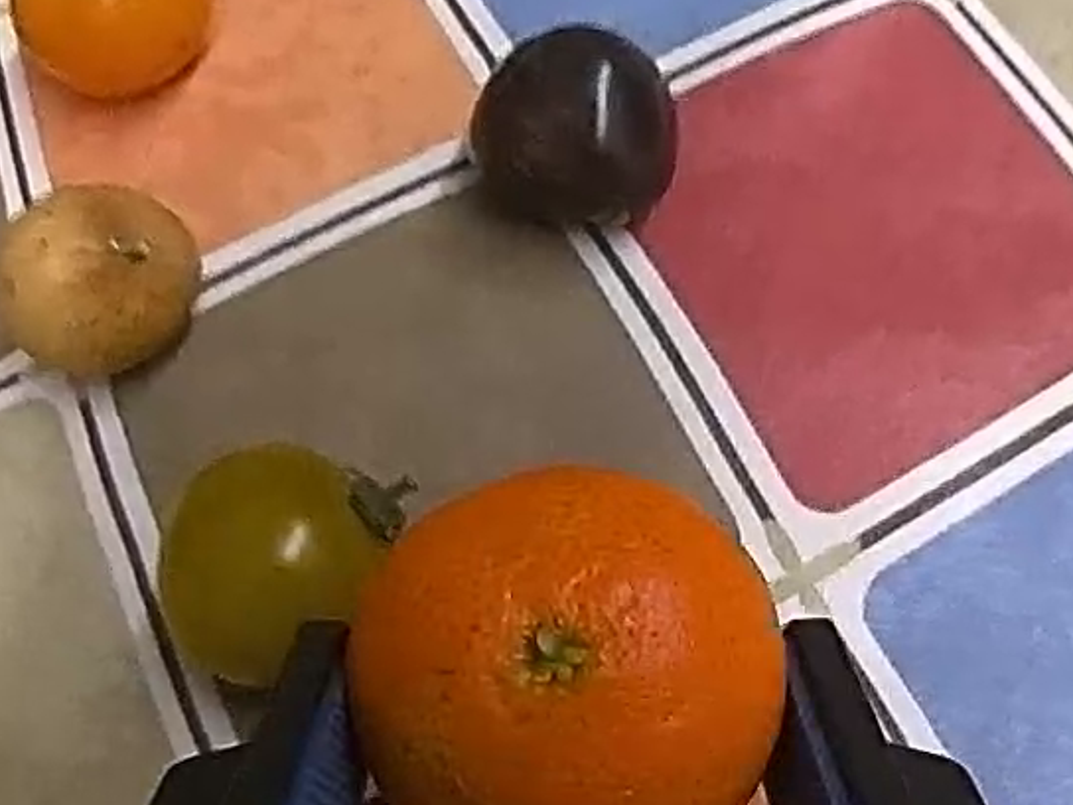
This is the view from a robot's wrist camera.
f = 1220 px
<question>If the image were rotated by two quarter turns, would the green tomato at [277, 535] sit on the left or right?</question>
<answer>Right</answer>
<question>Would the dark fruit at [572, 127] need a longer hook than the orange at [563, 652] to pull it in to the camera?</question>
<answer>Yes</answer>
<question>If this photo were turned upside down, which would then appear lower in it: the orange at [563, 652] or the dark fruit at [572, 127]?</question>
<answer>The dark fruit</answer>
<question>If the green tomato at [277, 535] were moved slightly rightward in the frame, would it get farther from the dark fruit at [572, 127] in the image?</question>
<answer>No</answer>
<question>Advising a photographer using on-camera flash on two matching objects: which risks being underexposed, the dark fruit at [572, 127] or the orange at [563, 652]?</question>
<answer>The dark fruit</answer>
